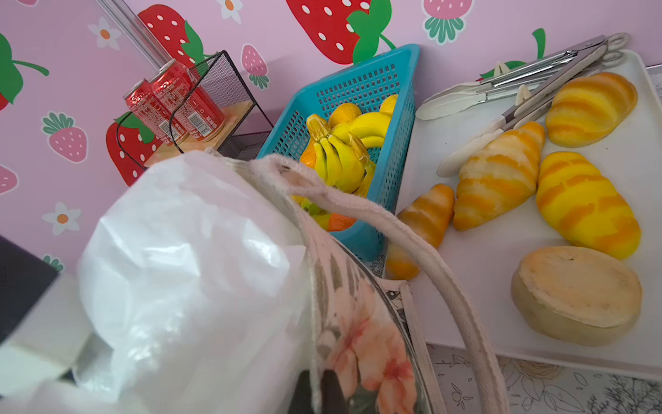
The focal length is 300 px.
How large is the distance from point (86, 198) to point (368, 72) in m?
0.641

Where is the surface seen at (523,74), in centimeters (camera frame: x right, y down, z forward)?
(26.6, -17.1, 43.5)

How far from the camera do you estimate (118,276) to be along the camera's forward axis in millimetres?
84

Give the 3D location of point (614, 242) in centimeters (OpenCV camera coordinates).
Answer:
(23.3, 2.8, 25.6)

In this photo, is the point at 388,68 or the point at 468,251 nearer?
the point at 468,251

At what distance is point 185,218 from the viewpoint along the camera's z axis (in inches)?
3.53

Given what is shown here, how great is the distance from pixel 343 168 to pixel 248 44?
1.144 feet

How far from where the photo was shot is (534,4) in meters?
0.401

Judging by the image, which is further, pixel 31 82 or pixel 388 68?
pixel 31 82

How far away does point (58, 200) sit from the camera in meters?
0.599

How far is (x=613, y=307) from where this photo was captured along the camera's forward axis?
0.216m

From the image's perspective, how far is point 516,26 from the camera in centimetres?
42.6

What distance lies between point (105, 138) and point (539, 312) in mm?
828

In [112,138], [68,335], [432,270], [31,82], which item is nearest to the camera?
[68,335]

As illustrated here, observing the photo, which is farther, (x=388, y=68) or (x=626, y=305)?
(x=388, y=68)

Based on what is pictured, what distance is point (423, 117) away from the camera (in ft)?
1.682

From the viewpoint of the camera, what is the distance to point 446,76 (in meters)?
0.513

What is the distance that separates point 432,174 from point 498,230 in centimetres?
12.4

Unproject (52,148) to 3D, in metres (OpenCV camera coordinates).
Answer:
(-0.569, -0.112, 0.593)

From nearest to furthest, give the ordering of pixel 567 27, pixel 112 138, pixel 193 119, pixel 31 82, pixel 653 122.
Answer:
pixel 653 122 < pixel 567 27 < pixel 193 119 < pixel 31 82 < pixel 112 138

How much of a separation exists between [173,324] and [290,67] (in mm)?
633

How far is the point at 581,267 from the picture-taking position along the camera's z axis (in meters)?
0.243

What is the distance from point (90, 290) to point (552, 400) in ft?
1.030
